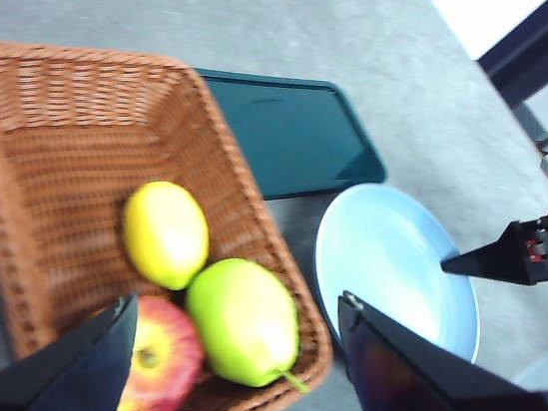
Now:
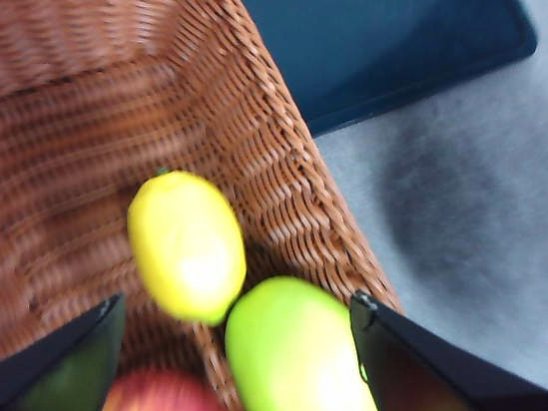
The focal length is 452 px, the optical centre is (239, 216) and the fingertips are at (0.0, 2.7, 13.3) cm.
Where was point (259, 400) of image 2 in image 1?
[212, 327]
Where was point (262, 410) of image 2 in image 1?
[214, 333]
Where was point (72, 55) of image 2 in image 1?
[91, 111]
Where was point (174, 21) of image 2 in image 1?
[163, 106]
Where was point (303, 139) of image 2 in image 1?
[250, 181]
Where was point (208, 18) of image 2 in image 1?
[187, 106]
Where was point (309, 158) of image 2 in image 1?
[253, 192]
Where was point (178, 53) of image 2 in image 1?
[161, 127]
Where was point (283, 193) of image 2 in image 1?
[233, 216]
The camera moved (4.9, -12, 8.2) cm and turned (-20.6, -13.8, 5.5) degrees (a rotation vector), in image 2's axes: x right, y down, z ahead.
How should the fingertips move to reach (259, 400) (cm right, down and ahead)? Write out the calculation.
Same point in image 1: (212, 327)
Lens distortion: small
Without the rotation = (212, 327) rotated by (20.6, 13.8, -5.5) degrees = (325, 159)
Shift in y = 159 - 400 = -241 px
Pixels from centre = 159 - 216 = -57 px
Depth = (focal length * move down - pixels from centre * move ahead) / shift = (452 * (-12) - (-57) * 8.2) / (-241) = (-5424 - (-467.4)) / (-241) = -4956.6 / (-241) = 20.6 cm
Right of the camera = (x - centre x) * depth / focal length = (259 - 239) * 20.6 / 452 = 0.9 cm
Down from the camera = (y - centre y) * depth / focal length = (400 - 216) * 20.6 / 452 = 8.4 cm
From the fingertips = (right, down, depth) - fingertips = (0.9, 8.4, 20.6) - (0.0, 2.7, 13.3) = (0.9, 5.7, 7.3) cm
If I closed now, would that point be between the fingertips? no
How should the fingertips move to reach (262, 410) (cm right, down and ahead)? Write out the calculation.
Same point in image 1: (214, 333)
Lens distortion: small
Without the rotation = (214, 333) rotated by (20.6, 13.8, -5.5) degrees = (328, 164)
Shift in y = 164 - 410 = -246 px
Pixels from centre = 164 - 216 = -52 px
Depth = (focal length * move down - pixels from centre * move ahead) / shift = (452 * (-12) - (-52) * 8.2) / (-246) = (-5424 - (-426.4)) / (-246) = -4997.6 / (-246) = 20.3 cm
Right of the camera = (x - centre x) * depth / focal length = (262 - 239) * 20.3 / 452 = 1.0 cm
Down from the camera = (y - centre y) * depth / focal length = (410 - 216) * 20.3 / 452 = 8.7 cm
From the fingertips = (right, down, depth) - fingertips = (1.0, 8.7, 20.3) - (0.0, 2.7, 13.3) = (1.0, 6.0, 7.0) cm
If I closed now, would that point be between the fingertips? no
